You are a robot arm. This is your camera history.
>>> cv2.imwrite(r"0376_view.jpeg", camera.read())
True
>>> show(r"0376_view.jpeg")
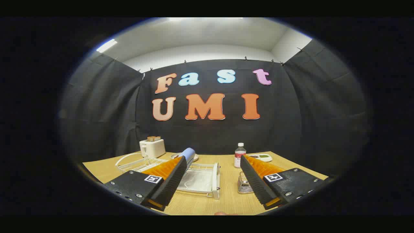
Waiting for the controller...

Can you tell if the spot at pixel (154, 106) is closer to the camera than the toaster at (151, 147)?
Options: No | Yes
No
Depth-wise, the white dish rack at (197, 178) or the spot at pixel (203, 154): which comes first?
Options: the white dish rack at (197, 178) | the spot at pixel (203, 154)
the white dish rack at (197, 178)
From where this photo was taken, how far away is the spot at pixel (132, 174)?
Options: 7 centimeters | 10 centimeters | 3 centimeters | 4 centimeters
7 centimeters
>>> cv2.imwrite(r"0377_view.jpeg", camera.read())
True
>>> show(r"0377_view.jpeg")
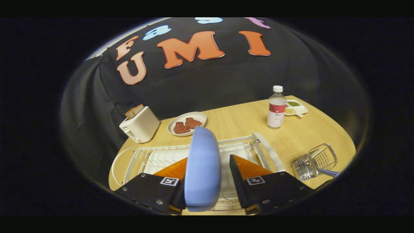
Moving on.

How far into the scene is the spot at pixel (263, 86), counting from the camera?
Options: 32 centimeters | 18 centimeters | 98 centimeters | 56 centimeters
56 centimeters
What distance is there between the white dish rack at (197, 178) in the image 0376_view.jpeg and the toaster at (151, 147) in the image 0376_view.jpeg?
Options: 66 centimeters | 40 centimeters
40 centimeters
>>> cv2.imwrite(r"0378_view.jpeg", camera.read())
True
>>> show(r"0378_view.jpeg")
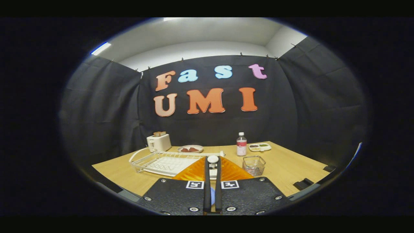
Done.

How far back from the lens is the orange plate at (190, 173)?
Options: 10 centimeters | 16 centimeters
10 centimeters
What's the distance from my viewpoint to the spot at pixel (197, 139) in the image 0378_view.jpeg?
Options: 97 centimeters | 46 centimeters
97 centimeters
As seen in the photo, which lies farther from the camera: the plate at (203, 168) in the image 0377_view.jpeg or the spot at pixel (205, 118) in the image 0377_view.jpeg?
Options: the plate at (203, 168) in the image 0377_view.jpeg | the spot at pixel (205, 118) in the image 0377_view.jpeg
the spot at pixel (205, 118) in the image 0377_view.jpeg
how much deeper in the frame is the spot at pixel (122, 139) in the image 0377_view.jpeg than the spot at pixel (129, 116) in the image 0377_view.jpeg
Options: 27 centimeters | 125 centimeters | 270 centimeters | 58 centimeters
27 centimeters
